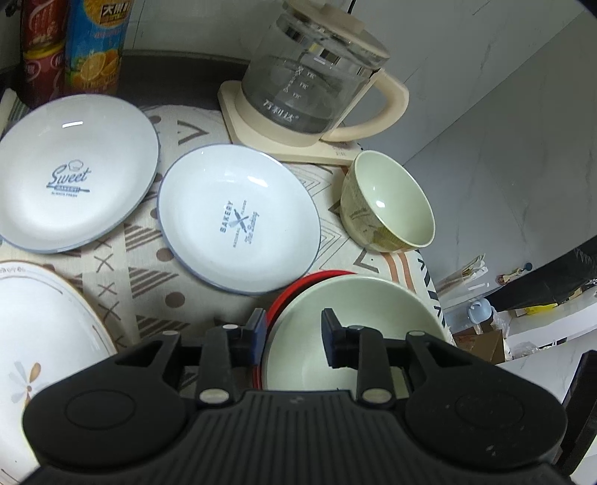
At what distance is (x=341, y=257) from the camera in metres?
0.337

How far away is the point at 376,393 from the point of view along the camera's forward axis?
61 millimetres

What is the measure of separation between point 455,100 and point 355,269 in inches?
27.82

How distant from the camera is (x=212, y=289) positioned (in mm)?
244

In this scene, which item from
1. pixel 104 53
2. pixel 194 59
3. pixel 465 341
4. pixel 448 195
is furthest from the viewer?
pixel 465 341

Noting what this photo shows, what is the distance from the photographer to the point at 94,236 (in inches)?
7.27

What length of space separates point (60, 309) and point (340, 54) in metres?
0.347

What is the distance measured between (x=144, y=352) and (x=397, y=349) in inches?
3.56

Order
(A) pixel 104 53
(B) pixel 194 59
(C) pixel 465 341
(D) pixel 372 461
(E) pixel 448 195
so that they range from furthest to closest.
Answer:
(C) pixel 465 341, (E) pixel 448 195, (B) pixel 194 59, (A) pixel 104 53, (D) pixel 372 461

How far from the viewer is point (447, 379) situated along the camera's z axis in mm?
61

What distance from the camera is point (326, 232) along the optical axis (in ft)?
1.127

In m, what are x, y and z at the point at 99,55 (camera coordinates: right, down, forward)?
(-0.213, -0.210, 0.187)

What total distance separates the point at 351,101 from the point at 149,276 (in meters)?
0.302

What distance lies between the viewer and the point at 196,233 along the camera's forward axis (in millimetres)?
258

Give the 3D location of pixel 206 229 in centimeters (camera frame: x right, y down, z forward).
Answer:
(-8.8, -1.9, 26.6)

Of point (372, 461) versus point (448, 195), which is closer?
point (372, 461)

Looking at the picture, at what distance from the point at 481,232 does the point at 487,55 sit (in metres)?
0.568

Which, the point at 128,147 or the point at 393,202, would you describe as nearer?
the point at 128,147

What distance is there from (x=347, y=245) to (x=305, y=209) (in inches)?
3.20

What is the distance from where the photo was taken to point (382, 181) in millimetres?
387

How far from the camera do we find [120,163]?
0.237 m

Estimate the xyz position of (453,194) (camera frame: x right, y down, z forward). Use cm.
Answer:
(54.8, -19.0, 84.5)
